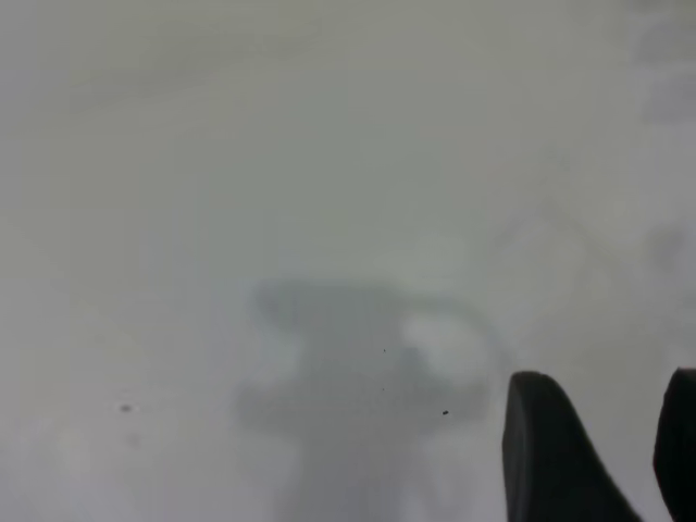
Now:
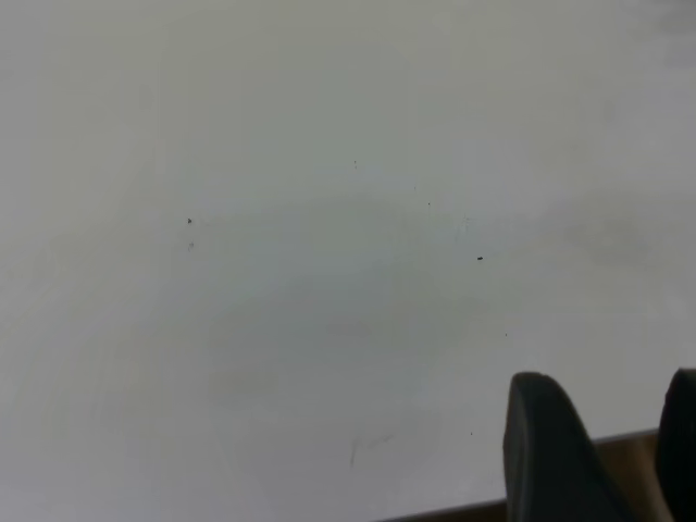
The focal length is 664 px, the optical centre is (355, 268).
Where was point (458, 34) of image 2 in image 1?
[389, 110]
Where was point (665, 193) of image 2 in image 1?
[631, 308]
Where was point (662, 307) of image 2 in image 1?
[627, 446]
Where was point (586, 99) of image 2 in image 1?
[544, 191]
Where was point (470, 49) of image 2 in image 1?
[405, 133]
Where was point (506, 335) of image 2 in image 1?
[473, 498]
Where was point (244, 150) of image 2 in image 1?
[161, 311]
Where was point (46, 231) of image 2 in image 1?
out of view
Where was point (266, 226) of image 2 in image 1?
[207, 405]
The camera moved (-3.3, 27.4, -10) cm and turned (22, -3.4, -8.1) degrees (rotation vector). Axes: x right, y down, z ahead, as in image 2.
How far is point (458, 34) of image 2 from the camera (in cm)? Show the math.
In image 1: (389, 110)
Lens distortion: small
Corrected for the turn = (389, 110) rotated by (-22, 3.4, 8.1) degrees = (432, 377)
Shift in y = 377 - 34 = 343 px
Pixels from centre = 377 - 268 = 109 px
Depth = (focal length · move down - pixels from centre · move ahead) / shift = (664 · 27.4 - 109 · (-10)) / 343 = (18193.6 - (-1090)) / 343 = 19283.6 / 343 = 56.2 cm
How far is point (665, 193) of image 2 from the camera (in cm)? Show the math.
In image 1: (631, 308)
Lens distortion: small
Corrected for the turn = (631, 308) rotated by (-22, 3.4, 8.1) degrees = (686, 639)
Shift in y = 639 - 193 = 446 px
Pixels from centre = 639 - 268 = 371 px
Depth = (focal length · move down - pixels from centre · move ahead) / shift = (664 · 27.4 - 371 · (-10)) / 446 = (18193.6 - (-3710)) / 446 = 21903.6 / 446 = 49.1 cm
